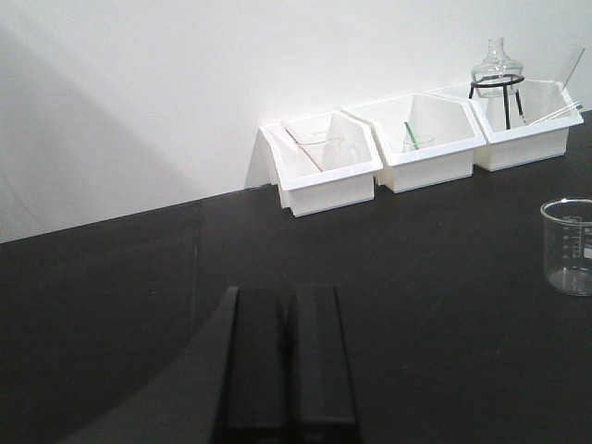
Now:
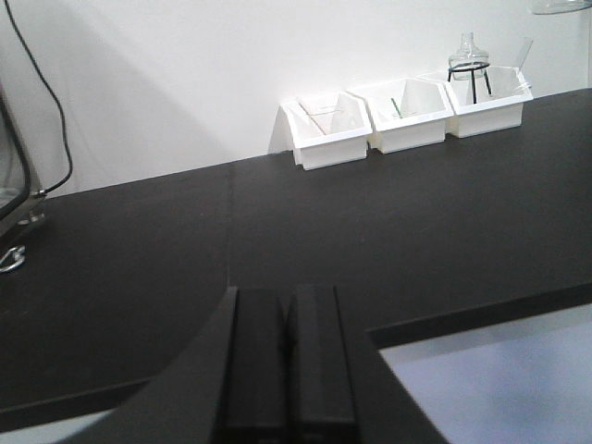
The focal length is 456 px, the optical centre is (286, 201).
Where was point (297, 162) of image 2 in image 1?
[284, 204]
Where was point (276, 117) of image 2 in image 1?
[254, 143]
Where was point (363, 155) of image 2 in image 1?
[370, 196]
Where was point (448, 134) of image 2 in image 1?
[475, 166]
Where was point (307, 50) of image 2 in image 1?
[292, 60]
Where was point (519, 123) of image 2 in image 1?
[563, 152]
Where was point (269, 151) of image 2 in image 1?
[246, 185]
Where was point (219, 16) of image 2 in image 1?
[179, 16]
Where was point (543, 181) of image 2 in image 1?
out of view
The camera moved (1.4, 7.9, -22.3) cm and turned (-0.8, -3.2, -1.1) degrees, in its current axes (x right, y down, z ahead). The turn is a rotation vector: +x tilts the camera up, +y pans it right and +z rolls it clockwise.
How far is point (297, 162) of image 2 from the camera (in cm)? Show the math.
Match in image 1: (284, 204)
Lens distortion: small
With the camera's turn undone = (284, 204) rotated by (0.8, 3.2, 1.1) degrees = (309, 198)
Disparity in y = 198 - 162 = 36 px
Pixels from centre = 198 - 201 = -3 px
Depth = (focal length * move down - pixels from centre * move ahead) / disparity = (456 * 7.9 - (-3) * (-22.3)) / 36 = (3602.4 - 66.9) / 36 = 3535.5 / 36 = 98.2 cm
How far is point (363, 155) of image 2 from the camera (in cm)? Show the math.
Match in image 1: (370, 196)
Lens distortion: small
With the camera's turn undone = (370, 196) rotated by (0.8, 3.2, 1.1) degrees = (397, 191)
Disparity in y = 191 - 155 = 36 px
Pixels from centre = 191 - 201 = -10 px
Depth = (focal length * move down - pixels from centre * move ahead) / disparity = (456 * 7.9 - (-10) * (-22.3)) / 36 = (3602.4 - 223) / 36 = 3379.4 / 36 = 93.9 cm
